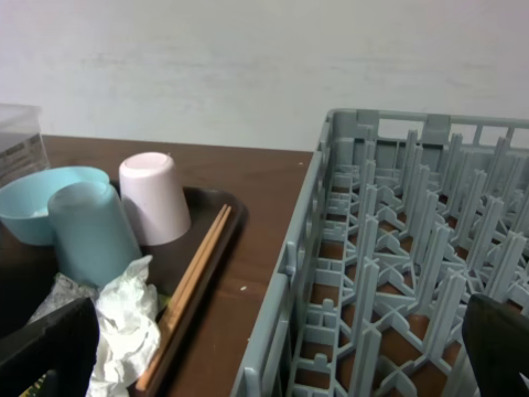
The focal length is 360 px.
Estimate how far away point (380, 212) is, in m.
0.429
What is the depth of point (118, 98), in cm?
63.0
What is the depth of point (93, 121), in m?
0.661
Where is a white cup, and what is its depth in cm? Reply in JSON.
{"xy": [149, 180], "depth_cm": 35.5}
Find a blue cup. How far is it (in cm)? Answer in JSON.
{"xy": [98, 249], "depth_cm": 31.3}
